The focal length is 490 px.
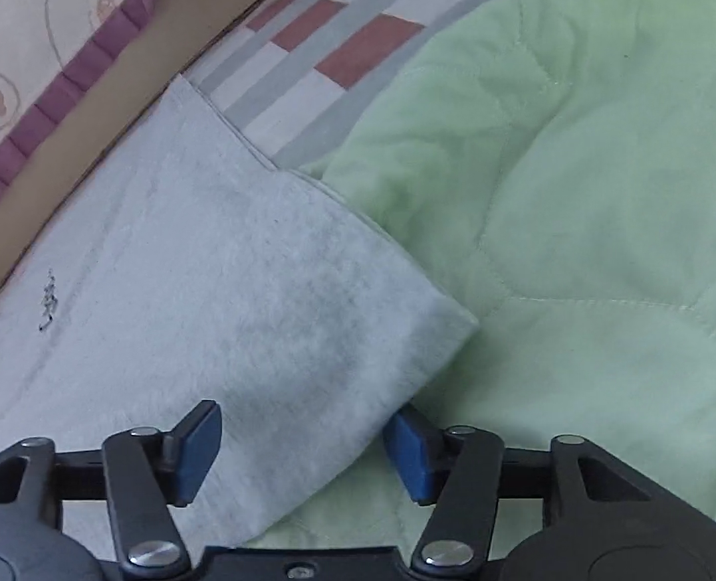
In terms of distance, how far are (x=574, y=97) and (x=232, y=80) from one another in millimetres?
357

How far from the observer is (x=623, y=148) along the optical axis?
0.473 ft

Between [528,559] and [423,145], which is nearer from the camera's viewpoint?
[528,559]

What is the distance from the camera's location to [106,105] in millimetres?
559

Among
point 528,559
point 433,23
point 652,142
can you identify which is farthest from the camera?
point 433,23

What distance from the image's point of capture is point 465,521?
0.213 feet

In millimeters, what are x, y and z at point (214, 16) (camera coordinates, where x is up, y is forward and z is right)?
(353, 549, -174)

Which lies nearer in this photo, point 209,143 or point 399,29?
point 399,29

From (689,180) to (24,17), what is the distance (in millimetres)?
668

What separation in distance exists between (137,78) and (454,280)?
0.570m

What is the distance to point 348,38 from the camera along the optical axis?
1.114ft

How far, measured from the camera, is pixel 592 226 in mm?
141

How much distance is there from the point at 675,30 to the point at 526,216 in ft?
0.328

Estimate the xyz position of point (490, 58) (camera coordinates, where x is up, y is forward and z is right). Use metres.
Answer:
(0.083, 0.162, 0.050)

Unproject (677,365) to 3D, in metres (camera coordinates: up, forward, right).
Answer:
(-0.019, 0.108, 0.083)

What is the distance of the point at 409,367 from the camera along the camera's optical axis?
12.5 cm

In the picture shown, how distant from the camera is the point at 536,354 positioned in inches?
5.33

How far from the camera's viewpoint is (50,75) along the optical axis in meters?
0.501

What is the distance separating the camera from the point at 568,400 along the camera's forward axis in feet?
0.403

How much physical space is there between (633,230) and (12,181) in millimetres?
709

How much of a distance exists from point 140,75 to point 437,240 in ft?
1.818

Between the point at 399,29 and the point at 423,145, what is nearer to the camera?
the point at 423,145

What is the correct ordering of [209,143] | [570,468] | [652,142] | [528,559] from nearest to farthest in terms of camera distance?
[528,559], [570,468], [652,142], [209,143]
